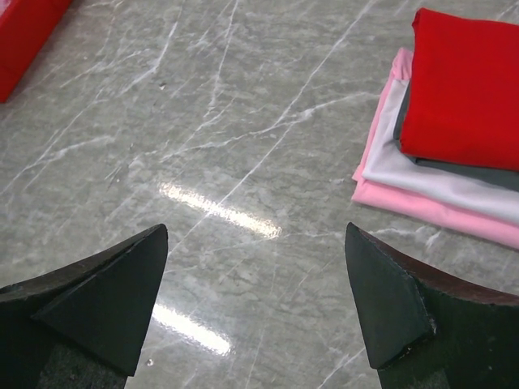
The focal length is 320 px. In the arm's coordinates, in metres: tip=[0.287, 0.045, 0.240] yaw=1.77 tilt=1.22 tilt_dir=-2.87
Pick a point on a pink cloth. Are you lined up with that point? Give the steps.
Pink cloth: at (408, 203)
Spot straight below the gripper: (305, 275)
Gap right in the image ≈ 0.116 m
Gap up in the image ≈ 0.071 m
Image right, in the arm's axes = (cos(yaw), sin(yaw)) = (cos(1.77), sin(1.77)) = (-0.198, 0.980)
Image up, in the arm's axes = (-sin(yaw), cos(yaw)) = (-0.980, -0.198)
Move = gap right · image right + gap up · image up = 0.116 · (-0.198, 0.980) + 0.071 · (-0.980, -0.198) = (-0.093, 0.100) m
Goal = tip + move = (0.287, 0.045) + (-0.093, 0.100) = (0.194, 0.145) m
Length of the move = √((-0.093)² + 0.100²) = 0.137 m
Lined up (within 0.02 m)? 0.137 ≥ 0.02, so no
